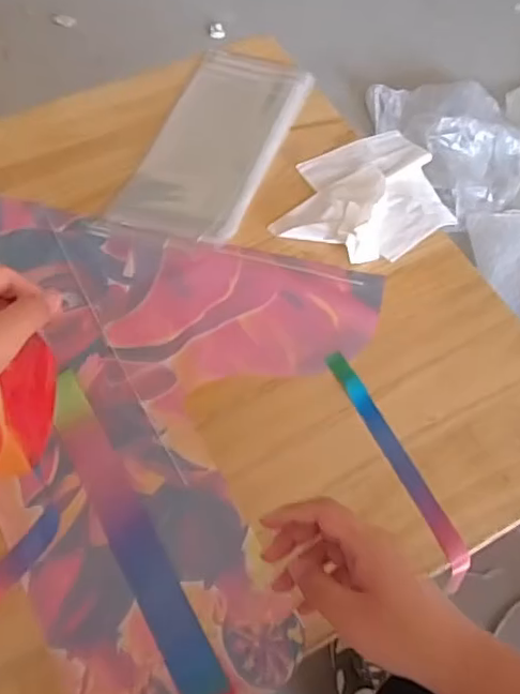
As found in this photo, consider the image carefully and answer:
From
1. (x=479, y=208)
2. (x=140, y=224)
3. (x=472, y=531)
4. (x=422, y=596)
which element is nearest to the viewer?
(x=422, y=596)

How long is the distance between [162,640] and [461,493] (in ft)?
1.002

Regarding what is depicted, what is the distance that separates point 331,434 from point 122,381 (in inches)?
8.68

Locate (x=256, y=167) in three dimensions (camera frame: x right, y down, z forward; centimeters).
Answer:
(-0.4, -22.3, 79.3)

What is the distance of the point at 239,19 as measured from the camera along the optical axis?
1812 millimetres

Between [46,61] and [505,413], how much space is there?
1608 millimetres

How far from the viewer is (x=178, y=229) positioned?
2.454ft

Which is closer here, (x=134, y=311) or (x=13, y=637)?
(x=13, y=637)

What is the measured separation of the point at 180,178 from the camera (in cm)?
77.8

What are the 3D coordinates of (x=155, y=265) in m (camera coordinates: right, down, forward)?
(-0.119, -0.093, 0.727)

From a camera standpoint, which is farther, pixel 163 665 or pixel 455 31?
pixel 455 31

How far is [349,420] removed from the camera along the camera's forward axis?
2.051 feet

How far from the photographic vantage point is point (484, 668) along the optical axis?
1.201 ft

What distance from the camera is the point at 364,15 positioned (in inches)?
71.58

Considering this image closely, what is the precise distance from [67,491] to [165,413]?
0.117 metres

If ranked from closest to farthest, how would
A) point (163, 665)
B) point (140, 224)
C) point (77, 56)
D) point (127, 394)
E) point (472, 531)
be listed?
point (163, 665), point (472, 531), point (127, 394), point (140, 224), point (77, 56)

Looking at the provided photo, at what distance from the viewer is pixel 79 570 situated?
558 mm

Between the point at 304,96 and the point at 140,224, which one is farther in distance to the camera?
the point at 304,96

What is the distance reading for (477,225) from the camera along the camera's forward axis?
4.467ft

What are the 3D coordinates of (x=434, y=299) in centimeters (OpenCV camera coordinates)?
(19.6, -5.3, 69.8)

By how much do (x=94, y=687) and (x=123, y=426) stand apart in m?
0.232

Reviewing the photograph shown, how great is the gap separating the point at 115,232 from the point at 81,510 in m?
0.332

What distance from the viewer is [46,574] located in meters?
0.556
